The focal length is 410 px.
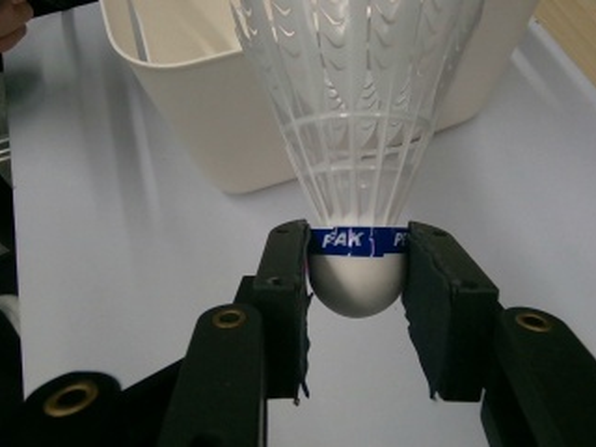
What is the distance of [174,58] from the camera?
0.333 metres

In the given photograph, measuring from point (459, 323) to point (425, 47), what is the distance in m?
0.051

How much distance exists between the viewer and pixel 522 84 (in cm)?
35.4

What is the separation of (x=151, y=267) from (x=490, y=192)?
0.883 feet

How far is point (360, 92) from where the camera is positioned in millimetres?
75

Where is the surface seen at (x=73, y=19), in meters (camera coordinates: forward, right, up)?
(0.432, -0.235, 0.214)

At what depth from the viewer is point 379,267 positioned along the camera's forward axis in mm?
86

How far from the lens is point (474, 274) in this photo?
2.90 inches

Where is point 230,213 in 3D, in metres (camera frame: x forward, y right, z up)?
(0.325, -0.053, 0.008)

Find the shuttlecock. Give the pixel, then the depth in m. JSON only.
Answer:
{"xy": [356, 140], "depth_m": 0.079}

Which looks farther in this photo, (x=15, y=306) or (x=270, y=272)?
(x=15, y=306)

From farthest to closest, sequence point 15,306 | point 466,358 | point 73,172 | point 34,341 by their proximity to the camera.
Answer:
point 15,306 → point 73,172 → point 34,341 → point 466,358

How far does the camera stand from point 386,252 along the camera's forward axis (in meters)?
0.087

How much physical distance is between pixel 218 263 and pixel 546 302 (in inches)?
9.33

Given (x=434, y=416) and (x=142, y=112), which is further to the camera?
(x=142, y=112)

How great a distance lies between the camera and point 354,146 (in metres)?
0.079

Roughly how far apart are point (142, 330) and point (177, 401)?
0.265 metres

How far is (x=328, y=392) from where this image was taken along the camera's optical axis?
0.862 feet
